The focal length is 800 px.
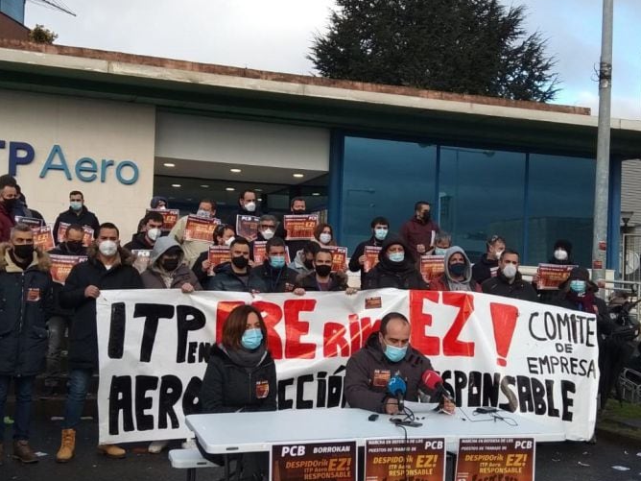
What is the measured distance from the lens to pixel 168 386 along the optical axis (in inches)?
284

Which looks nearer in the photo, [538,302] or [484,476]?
[484,476]

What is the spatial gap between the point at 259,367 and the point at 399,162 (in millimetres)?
11858

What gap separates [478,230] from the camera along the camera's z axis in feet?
56.5

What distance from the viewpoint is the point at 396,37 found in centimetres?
3620

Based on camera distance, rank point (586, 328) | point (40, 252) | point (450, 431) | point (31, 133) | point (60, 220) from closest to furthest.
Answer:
point (450, 431)
point (40, 252)
point (586, 328)
point (60, 220)
point (31, 133)

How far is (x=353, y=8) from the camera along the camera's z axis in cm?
3847

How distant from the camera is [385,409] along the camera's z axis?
5.11m

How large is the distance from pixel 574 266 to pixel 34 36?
2132 centimetres

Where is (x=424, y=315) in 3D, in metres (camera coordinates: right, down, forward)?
(1.02, 0.74, 7.86)

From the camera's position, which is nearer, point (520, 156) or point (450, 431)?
point (450, 431)

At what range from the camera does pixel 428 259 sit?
29.2 feet

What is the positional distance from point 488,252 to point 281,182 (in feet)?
22.9

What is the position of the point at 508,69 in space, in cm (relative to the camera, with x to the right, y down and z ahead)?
(888, -807, 3822)

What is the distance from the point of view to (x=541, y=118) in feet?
51.2

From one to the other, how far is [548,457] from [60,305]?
15.6 feet

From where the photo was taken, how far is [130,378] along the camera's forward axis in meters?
7.07

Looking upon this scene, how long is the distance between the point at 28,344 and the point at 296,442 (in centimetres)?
321

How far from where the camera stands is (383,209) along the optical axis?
16.5m

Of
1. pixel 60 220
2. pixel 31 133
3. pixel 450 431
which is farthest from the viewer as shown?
pixel 31 133

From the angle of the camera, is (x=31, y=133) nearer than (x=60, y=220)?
No

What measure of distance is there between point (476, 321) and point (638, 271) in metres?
11.6

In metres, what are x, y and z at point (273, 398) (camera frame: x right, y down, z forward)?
(-0.32, 1.07, 5.36)
